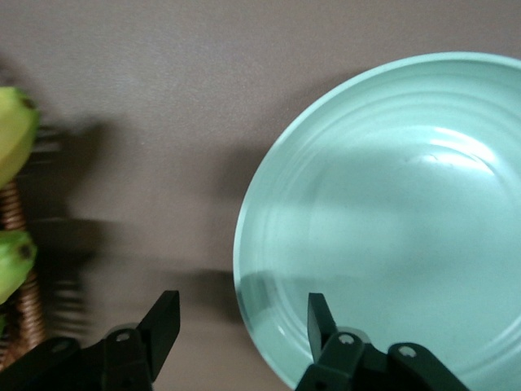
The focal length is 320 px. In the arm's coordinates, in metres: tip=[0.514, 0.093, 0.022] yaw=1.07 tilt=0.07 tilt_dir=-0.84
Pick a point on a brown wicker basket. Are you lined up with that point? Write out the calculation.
Brown wicker basket: at (24, 331)
Going straight down, the gripper lands at: (243, 318)
Gap right in the picture ≈ -0.110 m
Gap up in the picture ≈ -0.002 m
Picture right, in the arm's axes = (cos(yaw), sin(yaw)) = (cos(1.07), sin(1.07)) = (0.480, 0.877)
Picture up, in the arm's axes = (-sin(yaw), cos(yaw)) = (-0.877, 0.480)
Move = gap right × picture right + gap up × picture up = -0.110 × (0.480, 0.877) + (-0.002) × (-0.877, 0.480) = (-0.051, -0.097) m
Target = tip + move = (0.514, 0.093) + (-0.051, -0.097) = (0.463, -0.004) m
Length of the move = √((-0.051)² + (-0.097)²) = 0.110 m
Lined up (within 0.02 m)? 0.110 ≥ 0.02, so no
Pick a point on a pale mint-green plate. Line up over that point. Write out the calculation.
Pale mint-green plate: at (383, 204)
Going straight down, the gripper lands at: (243, 318)
Gap right in the picture ≈ 0.078 m
Gap up in the picture ≈ 0.056 m
Picture right, in the arm's axes = (cos(yaw), sin(yaw)) = (cos(1.07), sin(1.07)) = (0.480, 0.877)
Picture up, in the arm's axes = (-sin(yaw), cos(yaw)) = (-0.877, 0.480)
Move = gap right × picture right + gap up × picture up = 0.078 × (0.480, 0.877) + 0.056 × (-0.877, 0.480) = (-0.012, 0.095) m
Target = tip + move = (0.514, 0.093) + (-0.012, 0.095) = (0.502, 0.188) m
Length of the move = √((-0.012)² + 0.095²) = 0.096 m
Lined up before the move (within 0.02 m)? 0.096 ≥ 0.02, so no
